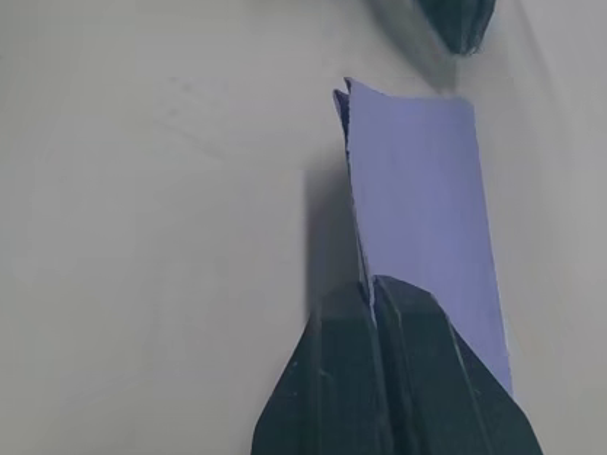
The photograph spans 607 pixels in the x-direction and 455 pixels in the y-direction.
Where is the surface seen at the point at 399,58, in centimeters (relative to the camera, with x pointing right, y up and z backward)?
(3.7, 6.5, -22.1)

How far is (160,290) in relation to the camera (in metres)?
0.125

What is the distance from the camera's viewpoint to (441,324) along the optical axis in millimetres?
75

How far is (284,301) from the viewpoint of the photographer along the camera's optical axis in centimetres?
13.6

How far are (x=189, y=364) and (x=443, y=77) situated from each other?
0.524 feet

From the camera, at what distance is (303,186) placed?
0.517 feet

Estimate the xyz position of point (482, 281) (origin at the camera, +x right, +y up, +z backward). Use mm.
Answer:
(45, -14, -143)

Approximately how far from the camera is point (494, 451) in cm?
6.0

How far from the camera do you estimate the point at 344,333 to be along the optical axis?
0.074 metres

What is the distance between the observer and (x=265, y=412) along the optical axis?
68 millimetres

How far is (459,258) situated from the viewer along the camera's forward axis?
5.56 inches

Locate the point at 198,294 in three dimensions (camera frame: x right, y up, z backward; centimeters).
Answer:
(-2.3, -1.5, -12.8)

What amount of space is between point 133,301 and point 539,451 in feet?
0.284

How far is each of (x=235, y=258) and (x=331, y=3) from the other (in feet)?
0.422

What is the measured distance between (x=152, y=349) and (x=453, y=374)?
2.76 inches

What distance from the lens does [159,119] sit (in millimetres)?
151
